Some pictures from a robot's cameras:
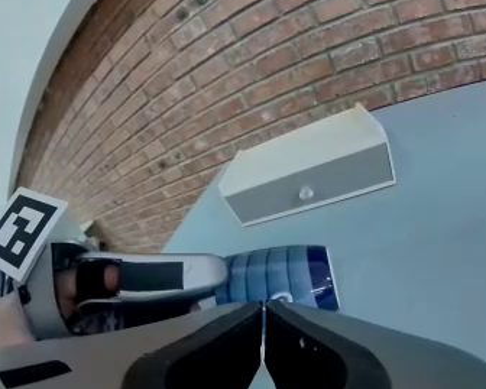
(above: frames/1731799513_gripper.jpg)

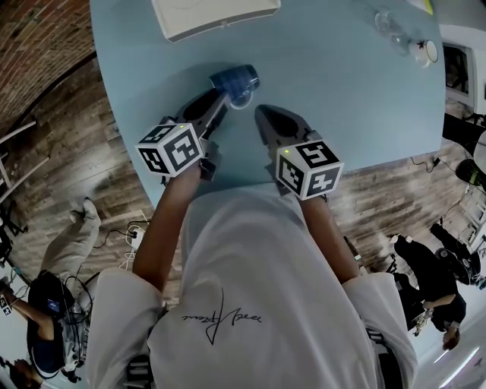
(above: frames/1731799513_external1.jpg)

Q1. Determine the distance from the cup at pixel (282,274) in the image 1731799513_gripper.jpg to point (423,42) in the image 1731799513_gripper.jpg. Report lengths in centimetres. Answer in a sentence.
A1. The actual distance between the cup at pixel (282,274) in the image 1731799513_gripper.jpg and point (423,42) in the image 1731799513_gripper.jpg is close to 58.3 centimetres.

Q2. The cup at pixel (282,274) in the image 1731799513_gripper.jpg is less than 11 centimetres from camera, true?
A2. no

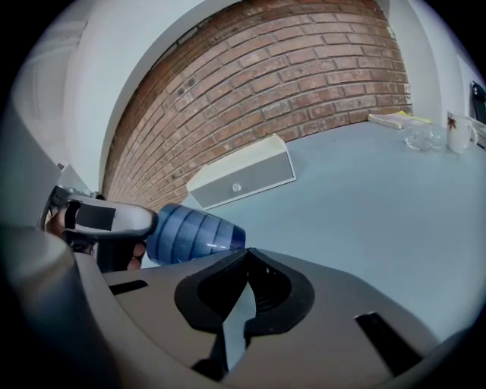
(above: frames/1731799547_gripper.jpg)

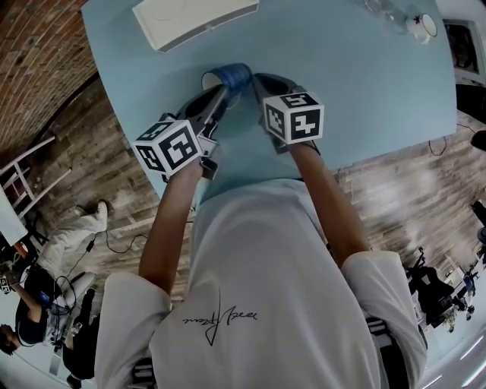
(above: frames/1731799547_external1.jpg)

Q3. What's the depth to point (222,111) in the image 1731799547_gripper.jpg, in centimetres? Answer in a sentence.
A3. The depth of point (222,111) in the image 1731799547_gripper.jpg is 43.7 centimetres.

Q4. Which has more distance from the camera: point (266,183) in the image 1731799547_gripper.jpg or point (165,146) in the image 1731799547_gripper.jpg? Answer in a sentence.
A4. For point (165,146) in the image 1731799547_gripper.jpg versus point (266,183) in the image 1731799547_gripper.jpg, the deeper object is point (165,146) in the image 1731799547_gripper.jpg.

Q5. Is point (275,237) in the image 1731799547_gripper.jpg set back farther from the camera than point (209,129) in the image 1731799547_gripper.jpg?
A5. no

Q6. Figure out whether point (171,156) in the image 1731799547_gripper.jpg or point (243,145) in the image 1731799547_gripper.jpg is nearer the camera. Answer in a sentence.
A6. Looking at point (243,145) in the image 1731799547_gripper.jpg and point (171,156) in the image 1731799547_gripper.jpg, what sits nearer the lens is point (243,145) in the image 1731799547_gripper.jpg.

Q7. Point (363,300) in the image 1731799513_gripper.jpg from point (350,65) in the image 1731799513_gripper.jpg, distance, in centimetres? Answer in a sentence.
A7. As the crow flies, point (363,300) in the image 1731799513_gripper.jpg to point (350,65) in the image 1731799513_gripper.jpg is 50.5 centimetres.

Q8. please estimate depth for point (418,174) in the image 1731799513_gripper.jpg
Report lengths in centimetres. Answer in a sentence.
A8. Point (418,174) in the image 1731799513_gripper.jpg appears at a camera distance of 24.5 centimetres.

